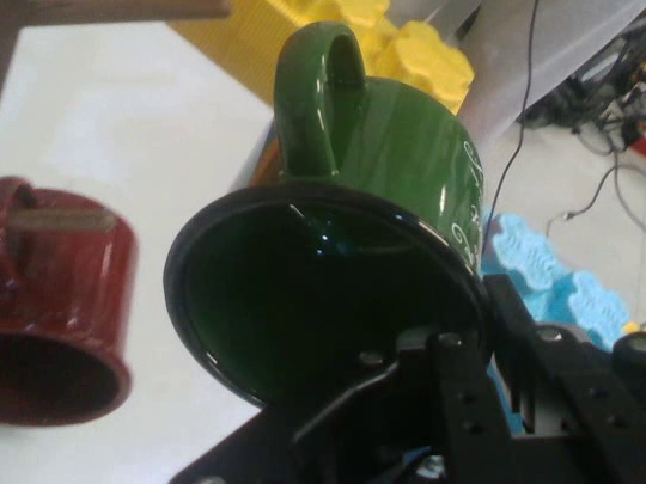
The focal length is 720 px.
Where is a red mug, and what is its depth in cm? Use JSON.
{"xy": [46, 305], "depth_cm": 31.8}
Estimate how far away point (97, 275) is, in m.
0.352
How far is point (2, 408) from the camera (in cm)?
36.5
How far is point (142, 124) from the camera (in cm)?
55.6
